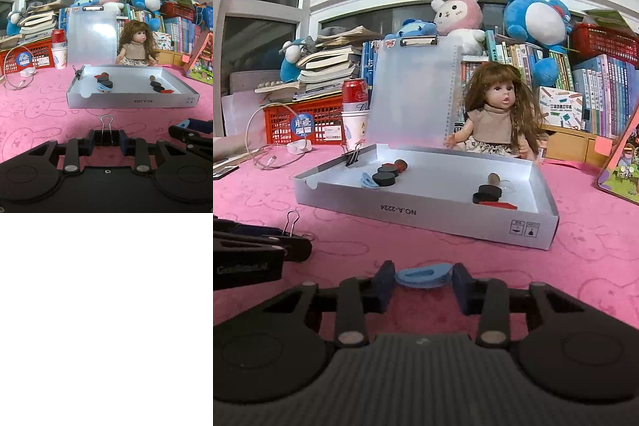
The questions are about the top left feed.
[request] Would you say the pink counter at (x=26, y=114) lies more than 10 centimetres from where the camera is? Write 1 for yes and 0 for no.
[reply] 1
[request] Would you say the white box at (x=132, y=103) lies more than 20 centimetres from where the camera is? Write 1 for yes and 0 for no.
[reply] 1
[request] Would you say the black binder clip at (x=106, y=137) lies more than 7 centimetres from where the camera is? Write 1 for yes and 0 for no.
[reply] 1
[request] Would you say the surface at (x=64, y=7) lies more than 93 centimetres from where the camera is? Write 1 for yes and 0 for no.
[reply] 0
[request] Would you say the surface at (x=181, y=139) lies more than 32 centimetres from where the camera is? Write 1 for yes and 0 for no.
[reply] 0
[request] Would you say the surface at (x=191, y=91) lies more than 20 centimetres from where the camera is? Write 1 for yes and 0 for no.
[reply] 1
